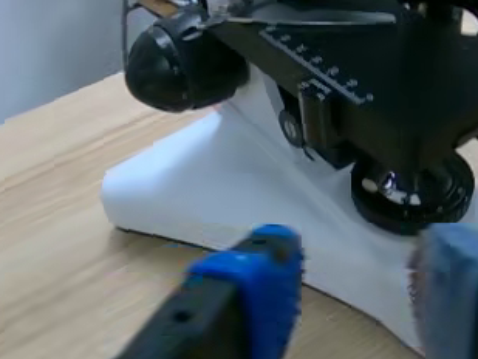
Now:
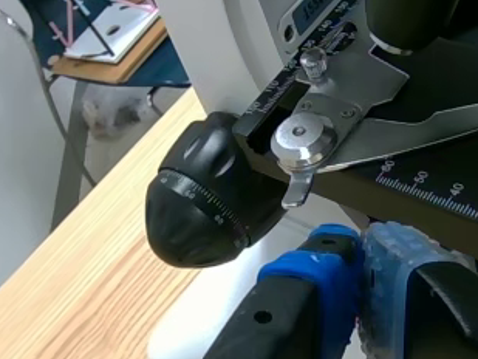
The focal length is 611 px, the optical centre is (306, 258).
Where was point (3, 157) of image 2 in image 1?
[64, 60]
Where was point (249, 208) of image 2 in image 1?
[201, 75]
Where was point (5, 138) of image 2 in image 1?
[72, 44]
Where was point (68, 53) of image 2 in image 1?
out of view
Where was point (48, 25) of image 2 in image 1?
out of view
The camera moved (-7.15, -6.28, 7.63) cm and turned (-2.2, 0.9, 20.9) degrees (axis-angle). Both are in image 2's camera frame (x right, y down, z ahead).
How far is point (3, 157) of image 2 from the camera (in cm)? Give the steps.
Same point in image 1: (64, 60)
Lens distortion: small
With the camera's turn undone = (64, 60) rotated by (2.2, -0.9, -20.9) degrees = (-10, 136)
Parallax in y = 136 - 157 = -21 px
Pixels from centre = 136 - 258 = -122 px
Depth = (focal length * move down - pixels from centre * move ahead) / parallax = (611 * (-6.28) - (-122) * 7.63) / (-21) = (-3837.08 - (-930.86)) / (-21) = -2906.22 / (-21) = 138.4 cm
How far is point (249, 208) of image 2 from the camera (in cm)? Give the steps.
Same point in image 1: (201, 75)
Lens distortion: small
With the camera's turn undone = (201, 75) rotated by (2.2, -0.9, -20.9) degrees = (127, 101)
Parallax in x = 127 - 249 = -122 px
Pixels from centre = 127 - 306 = -179 px
Depth = (focal length * move right - pixels from centre * move ahead) / parallax = (611 * (-7.15) - (-179) * 7.63) / (-122) = (-4368.65 - (-1365.77)) / (-122) = -3002.88 / (-122) = 24.6 cm
